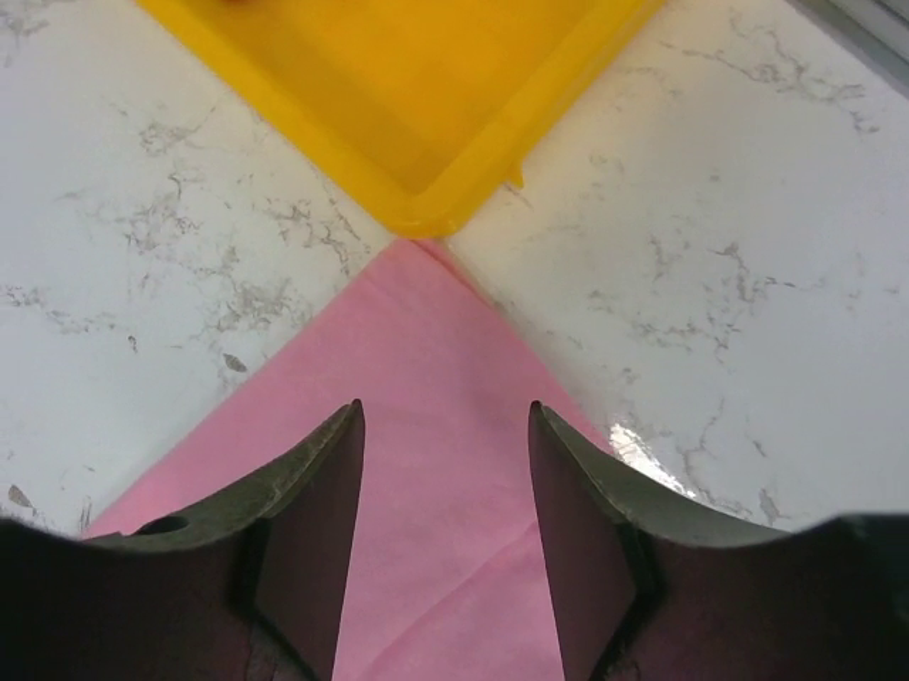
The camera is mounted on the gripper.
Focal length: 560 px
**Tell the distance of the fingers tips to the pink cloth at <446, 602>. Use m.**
0.111 m

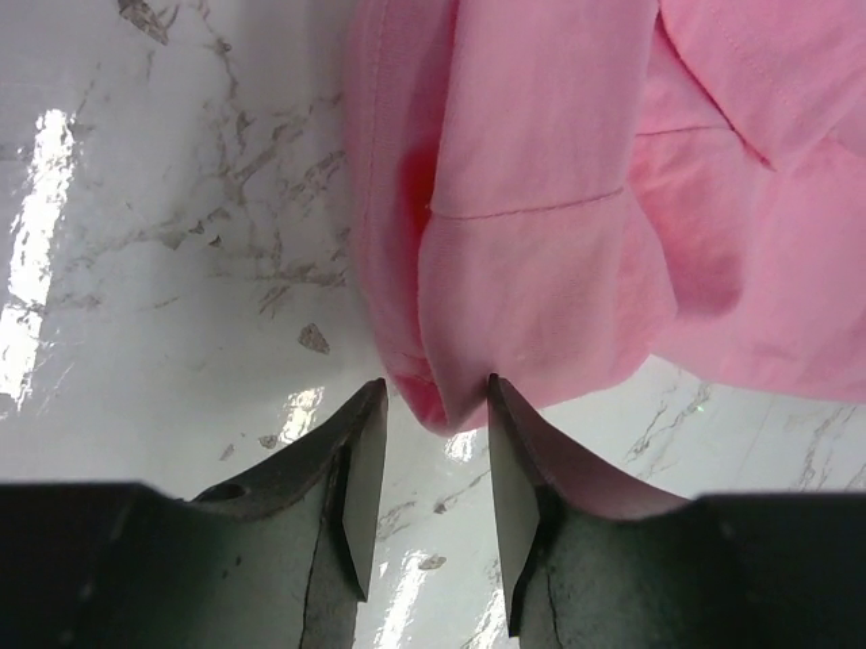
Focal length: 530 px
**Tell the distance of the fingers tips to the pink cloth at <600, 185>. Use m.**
0.073 m

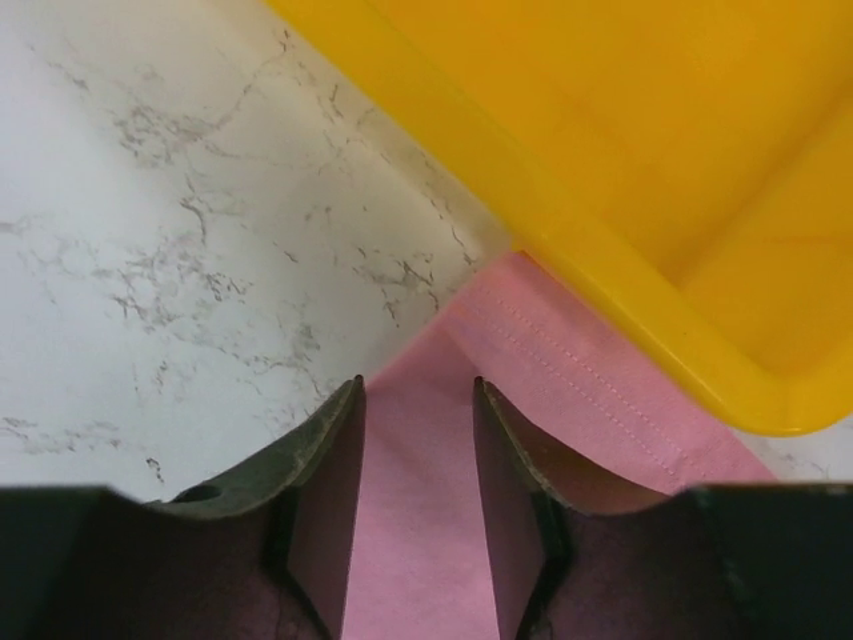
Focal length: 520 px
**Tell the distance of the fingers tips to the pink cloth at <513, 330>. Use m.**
0.034 m

